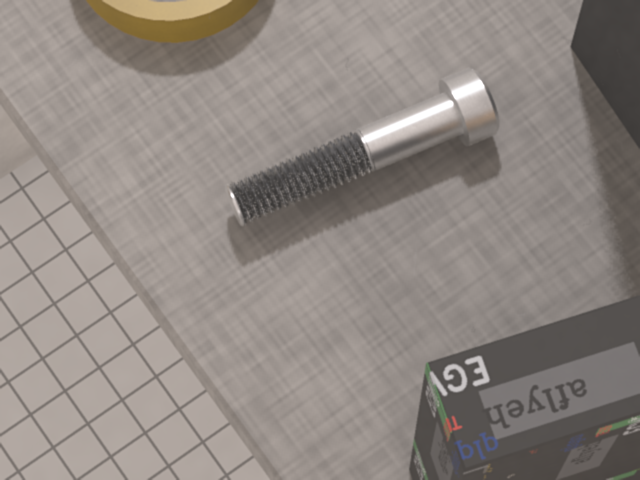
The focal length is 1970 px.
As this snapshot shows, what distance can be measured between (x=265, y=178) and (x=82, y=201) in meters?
0.083

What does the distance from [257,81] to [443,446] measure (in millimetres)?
253

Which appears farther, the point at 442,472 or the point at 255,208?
the point at 255,208

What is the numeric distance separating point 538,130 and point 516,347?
0.231m

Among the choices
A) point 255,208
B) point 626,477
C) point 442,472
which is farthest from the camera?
point 255,208

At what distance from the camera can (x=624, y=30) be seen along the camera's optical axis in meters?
0.795

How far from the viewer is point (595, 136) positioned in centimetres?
85.5

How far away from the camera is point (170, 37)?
2.840ft

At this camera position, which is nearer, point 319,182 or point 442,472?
point 442,472

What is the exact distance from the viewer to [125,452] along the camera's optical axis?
1.738 meters

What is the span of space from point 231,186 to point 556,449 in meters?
0.234

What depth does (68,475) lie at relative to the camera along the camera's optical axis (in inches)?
68.19

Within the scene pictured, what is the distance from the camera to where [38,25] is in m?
0.874

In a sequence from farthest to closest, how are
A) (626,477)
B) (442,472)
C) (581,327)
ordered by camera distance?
(626,477) → (442,472) → (581,327)

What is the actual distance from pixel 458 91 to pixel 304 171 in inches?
2.87

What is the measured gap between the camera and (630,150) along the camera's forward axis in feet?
2.799

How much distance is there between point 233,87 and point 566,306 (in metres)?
0.174

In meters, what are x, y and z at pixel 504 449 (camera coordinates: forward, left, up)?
(0.632, -0.059, -0.067)

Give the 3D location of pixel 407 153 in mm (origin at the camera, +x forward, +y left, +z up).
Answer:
(835, -37, 37)

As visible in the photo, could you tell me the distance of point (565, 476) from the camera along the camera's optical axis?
2.322 feet

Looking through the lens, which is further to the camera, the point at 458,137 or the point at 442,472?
the point at 458,137

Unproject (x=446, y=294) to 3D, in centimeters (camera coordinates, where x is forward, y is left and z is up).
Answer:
(83.4, -5.3, -2.3)

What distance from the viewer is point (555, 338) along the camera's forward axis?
2.111 feet
